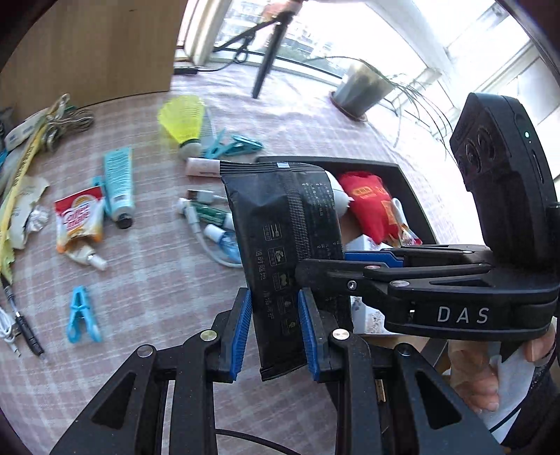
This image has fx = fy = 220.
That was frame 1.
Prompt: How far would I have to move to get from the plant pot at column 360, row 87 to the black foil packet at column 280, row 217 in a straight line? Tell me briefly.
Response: Straight line: 472 mm.

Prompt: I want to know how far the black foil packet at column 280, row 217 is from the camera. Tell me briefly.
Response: Somewhere near 127 mm.

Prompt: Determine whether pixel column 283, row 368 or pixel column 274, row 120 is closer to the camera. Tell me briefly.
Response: Pixel column 283, row 368.

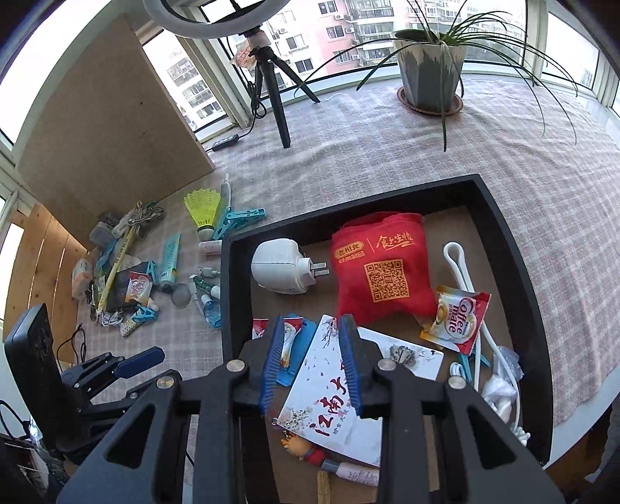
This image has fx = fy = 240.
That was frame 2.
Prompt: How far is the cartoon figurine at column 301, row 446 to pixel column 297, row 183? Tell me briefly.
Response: Best guess: 341 mm.

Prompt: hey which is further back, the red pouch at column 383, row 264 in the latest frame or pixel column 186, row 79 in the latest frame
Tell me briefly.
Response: It would be pixel column 186, row 79 in the latest frame.

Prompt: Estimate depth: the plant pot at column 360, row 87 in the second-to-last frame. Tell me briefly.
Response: Close to 387 mm.

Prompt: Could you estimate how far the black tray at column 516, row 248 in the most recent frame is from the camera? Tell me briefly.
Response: It's about 174 mm away.

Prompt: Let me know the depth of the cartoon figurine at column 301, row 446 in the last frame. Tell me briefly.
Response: Its depth is about 185 mm.

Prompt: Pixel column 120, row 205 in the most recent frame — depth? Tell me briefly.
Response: 427 mm from the camera.

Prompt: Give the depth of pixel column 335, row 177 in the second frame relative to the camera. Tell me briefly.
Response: Pixel column 335, row 177 in the second frame sits about 329 mm away.

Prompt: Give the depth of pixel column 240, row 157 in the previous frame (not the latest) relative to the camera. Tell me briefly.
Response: Somewhere near 263 mm.

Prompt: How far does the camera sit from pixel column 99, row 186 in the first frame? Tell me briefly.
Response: Somewhere near 154 mm.

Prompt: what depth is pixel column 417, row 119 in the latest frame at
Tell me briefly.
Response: 337 mm from the camera.

